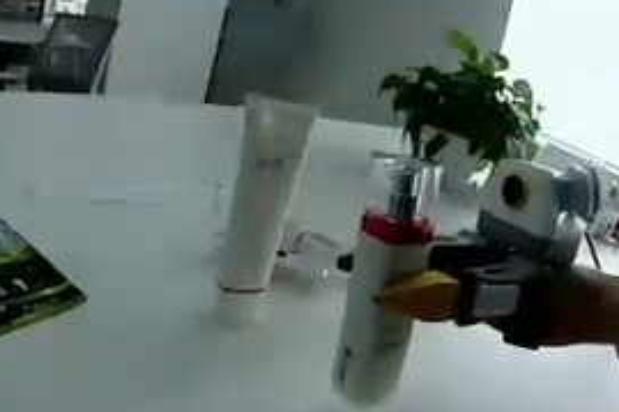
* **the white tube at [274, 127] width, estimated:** 4 centimetres
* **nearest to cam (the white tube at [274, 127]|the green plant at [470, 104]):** the white tube
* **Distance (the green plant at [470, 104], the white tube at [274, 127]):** 78 centimetres
